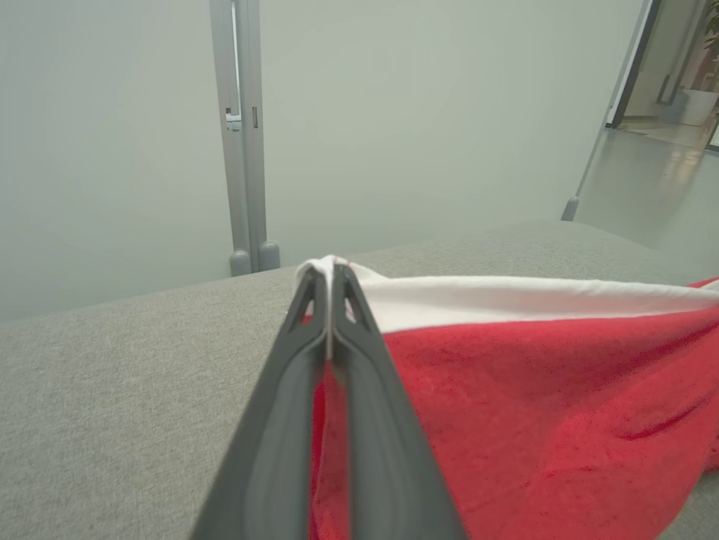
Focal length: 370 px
the point at (3,361) camera depth - 0.255m
3D distance between the point at (3,361) and the point at (604,73) - 1.290m
the point at (415,162) to the point at (19,133) depth separation - 0.372m
the point at (604,73) camera range - 0.966m
front-most of the point at (95,406), the point at (252,202) - the point at (95,406)
the point at (19,133)–the point at (252,202) distance - 0.357m
